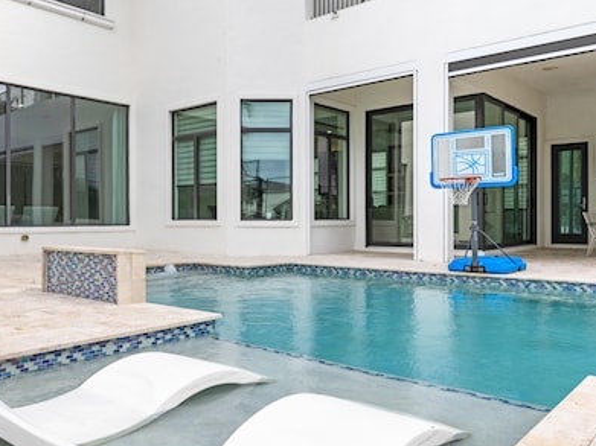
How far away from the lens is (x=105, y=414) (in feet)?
7.48

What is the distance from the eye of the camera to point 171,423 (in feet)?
7.75

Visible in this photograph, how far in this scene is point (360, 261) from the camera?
8.41 meters

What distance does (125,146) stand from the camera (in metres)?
10.8

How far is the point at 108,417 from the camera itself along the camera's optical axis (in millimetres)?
2254

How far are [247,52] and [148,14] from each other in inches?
103

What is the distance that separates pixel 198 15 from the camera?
32.4ft

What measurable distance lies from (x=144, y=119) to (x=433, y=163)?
589 centimetres

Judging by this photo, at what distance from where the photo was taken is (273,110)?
31.7 ft

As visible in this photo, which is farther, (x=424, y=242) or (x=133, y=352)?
(x=424, y=242)

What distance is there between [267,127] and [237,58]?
128 cm

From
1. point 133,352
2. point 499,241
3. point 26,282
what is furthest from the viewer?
point 499,241

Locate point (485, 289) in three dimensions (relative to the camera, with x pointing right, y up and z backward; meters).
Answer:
(2.05, -0.75, -6.51)

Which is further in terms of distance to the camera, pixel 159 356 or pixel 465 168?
pixel 465 168

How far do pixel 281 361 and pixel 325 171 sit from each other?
23.3ft

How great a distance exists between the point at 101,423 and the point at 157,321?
1.46 metres

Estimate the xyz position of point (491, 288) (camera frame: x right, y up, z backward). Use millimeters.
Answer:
(2138, -737, -6579)

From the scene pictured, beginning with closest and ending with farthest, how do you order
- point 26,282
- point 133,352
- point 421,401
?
1. point 421,401
2. point 133,352
3. point 26,282

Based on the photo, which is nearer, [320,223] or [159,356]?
[159,356]

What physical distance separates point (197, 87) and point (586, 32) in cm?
589

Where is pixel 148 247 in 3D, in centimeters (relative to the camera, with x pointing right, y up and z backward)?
(-295, -48, -1070)

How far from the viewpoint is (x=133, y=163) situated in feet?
35.6

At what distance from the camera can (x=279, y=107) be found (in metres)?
9.69
